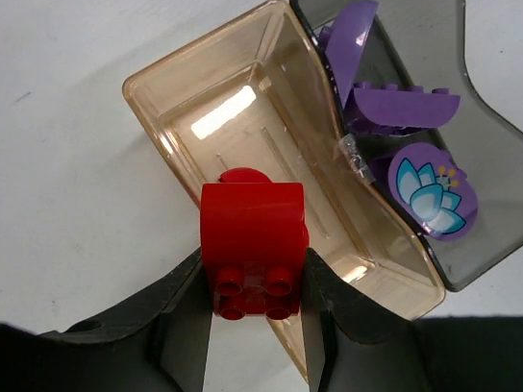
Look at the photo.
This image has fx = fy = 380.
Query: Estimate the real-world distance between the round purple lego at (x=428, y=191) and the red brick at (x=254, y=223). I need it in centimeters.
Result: That's roughly 13.3 centimeters.
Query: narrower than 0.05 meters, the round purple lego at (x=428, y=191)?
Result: Yes.
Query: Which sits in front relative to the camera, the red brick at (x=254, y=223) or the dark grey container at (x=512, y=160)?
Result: Looks like the red brick.
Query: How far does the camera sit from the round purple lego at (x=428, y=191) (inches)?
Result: The depth is 8.2 inches.
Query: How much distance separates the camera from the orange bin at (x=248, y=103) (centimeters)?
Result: Roughly 22.2 centimeters from the viewpoint.
